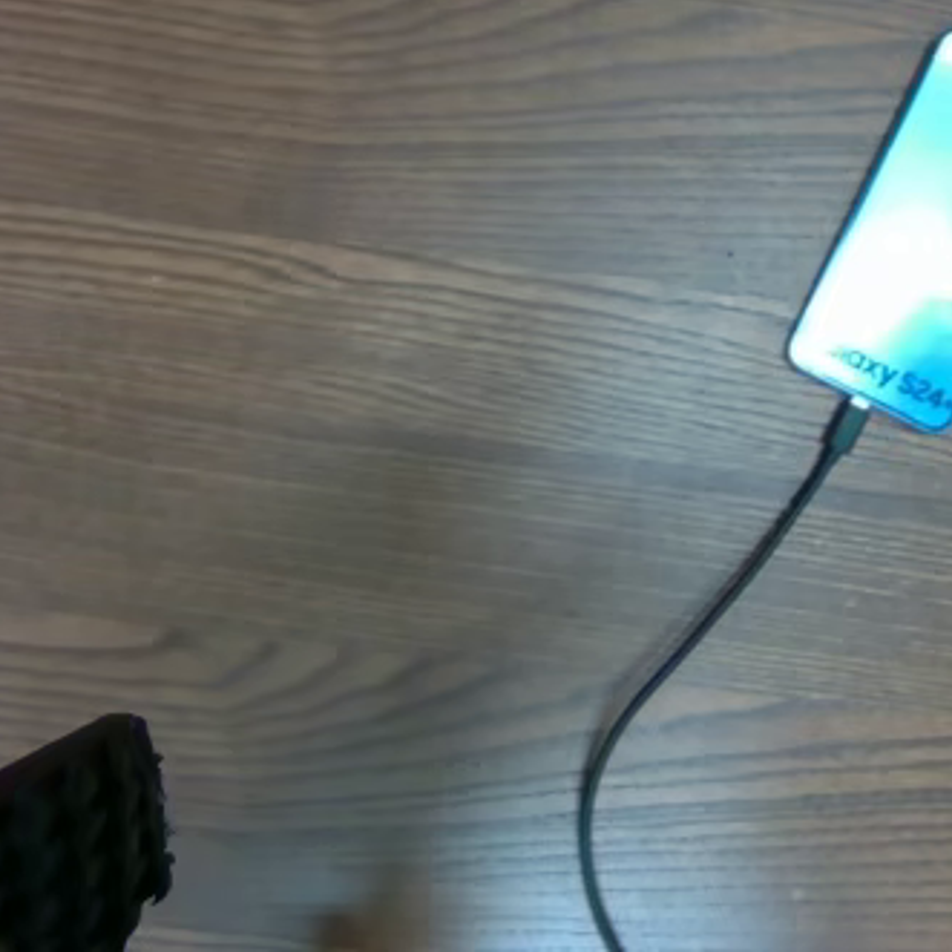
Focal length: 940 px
Lateral shift needed to align the end effector with the phone?
A. right by 13cm
B. left by 13cm
Answer:
A. right by 13cm
In the approach direction, what's the distance between the fingertips and the phone?
A. 21cm
B. 47cm
C. 31cm
Answer:
C. 31cm
